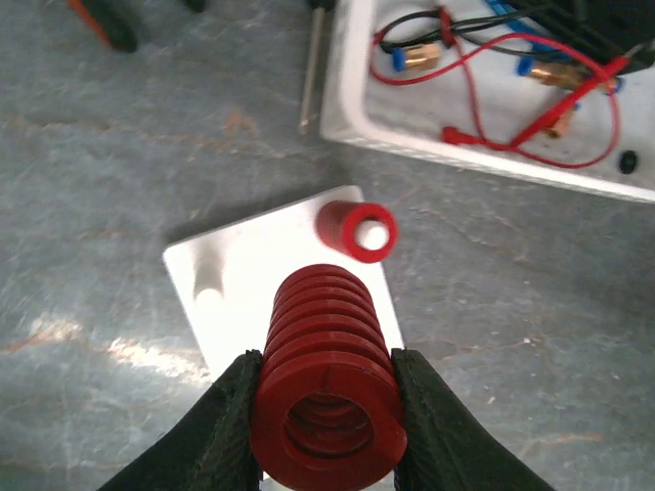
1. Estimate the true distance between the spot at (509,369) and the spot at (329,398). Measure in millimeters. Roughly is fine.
~275 millimetres
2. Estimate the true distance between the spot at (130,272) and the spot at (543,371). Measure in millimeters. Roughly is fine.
~320 millimetres
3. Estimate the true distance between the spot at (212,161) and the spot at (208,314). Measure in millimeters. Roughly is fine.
~89 millimetres
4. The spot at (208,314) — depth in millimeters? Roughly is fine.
~234 millimetres
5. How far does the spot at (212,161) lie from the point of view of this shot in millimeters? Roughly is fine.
~235 millimetres
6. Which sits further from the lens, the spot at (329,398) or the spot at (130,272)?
the spot at (130,272)
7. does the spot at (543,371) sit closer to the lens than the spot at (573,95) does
no
